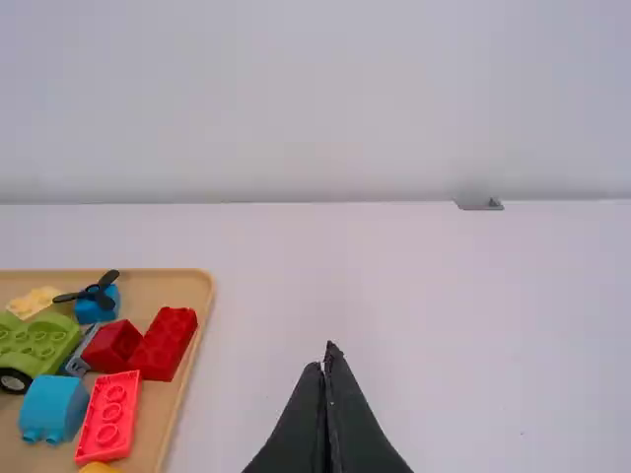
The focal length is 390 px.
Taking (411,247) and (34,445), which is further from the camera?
(411,247)

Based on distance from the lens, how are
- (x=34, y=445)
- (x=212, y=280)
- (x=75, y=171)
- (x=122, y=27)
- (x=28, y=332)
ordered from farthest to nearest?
(x=75, y=171), (x=122, y=27), (x=212, y=280), (x=28, y=332), (x=34, y=445)

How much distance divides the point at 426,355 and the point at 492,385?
0.184ft

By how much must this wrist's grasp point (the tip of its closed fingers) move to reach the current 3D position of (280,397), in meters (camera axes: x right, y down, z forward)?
(-0.034, 0.088, 0.202)

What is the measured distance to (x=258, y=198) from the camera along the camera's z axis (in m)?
0.592

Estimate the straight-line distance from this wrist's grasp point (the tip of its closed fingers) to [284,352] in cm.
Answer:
25.0

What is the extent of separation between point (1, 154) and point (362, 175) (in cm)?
51.5

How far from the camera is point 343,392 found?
73 millimetres

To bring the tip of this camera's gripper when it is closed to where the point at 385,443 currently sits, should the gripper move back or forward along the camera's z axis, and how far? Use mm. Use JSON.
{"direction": "back", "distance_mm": 37}

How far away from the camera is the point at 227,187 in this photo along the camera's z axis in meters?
0.580

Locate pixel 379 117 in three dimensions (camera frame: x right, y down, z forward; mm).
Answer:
(76, -170, 535)

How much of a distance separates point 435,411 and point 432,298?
0.425ft

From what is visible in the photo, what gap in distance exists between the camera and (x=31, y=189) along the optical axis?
569mm

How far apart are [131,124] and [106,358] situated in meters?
0.352

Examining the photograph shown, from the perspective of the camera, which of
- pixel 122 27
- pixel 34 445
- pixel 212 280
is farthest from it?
pixel 122 27

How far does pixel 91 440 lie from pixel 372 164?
461 mm

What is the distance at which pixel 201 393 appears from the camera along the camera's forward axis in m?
0.299

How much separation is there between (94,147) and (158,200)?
0.364 feet

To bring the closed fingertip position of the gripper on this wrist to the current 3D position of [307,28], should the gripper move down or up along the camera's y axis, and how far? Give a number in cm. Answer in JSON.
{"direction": "up", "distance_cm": 29.7}

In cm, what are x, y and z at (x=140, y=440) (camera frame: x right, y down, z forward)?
(-12.7, 13.9, 26.3)

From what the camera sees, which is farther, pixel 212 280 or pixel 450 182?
pixel 450 182

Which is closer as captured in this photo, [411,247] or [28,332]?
[28,332]

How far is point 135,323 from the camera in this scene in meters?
0.355

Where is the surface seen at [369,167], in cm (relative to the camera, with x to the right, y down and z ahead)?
(6.7, -10.9, 57.3)

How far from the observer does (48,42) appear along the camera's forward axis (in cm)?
46.8

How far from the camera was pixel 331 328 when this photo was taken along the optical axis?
1.175 feet

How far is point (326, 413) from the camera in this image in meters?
0.071
